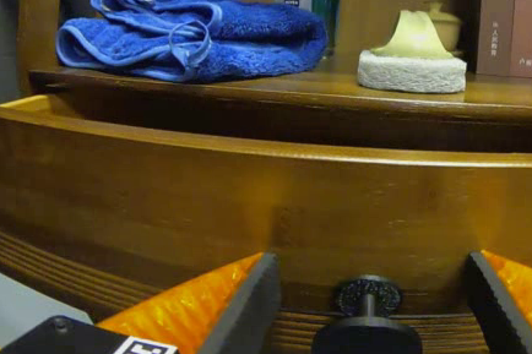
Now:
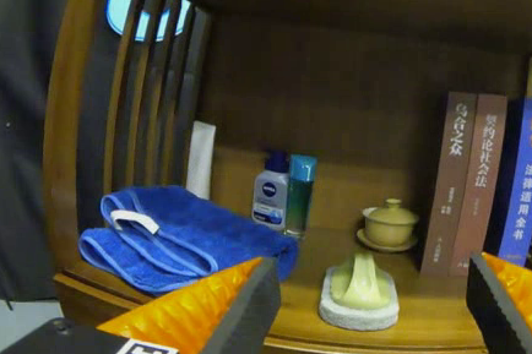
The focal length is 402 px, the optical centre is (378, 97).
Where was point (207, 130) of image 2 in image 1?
out of view
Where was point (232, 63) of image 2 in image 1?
out of view
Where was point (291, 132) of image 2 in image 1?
out of view
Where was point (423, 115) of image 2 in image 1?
out of view
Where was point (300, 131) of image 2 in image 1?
out of view
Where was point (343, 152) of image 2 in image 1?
out of view
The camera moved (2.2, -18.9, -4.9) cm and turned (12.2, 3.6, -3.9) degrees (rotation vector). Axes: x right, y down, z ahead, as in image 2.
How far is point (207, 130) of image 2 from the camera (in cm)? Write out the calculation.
Match in image 1: out of view, so can't triangulate
Depth by eye ≈ 53.3 cm
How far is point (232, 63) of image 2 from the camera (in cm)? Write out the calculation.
Match in image 1: out of view, so can't triangulate
Depth by eye ≈ 62.4 cm
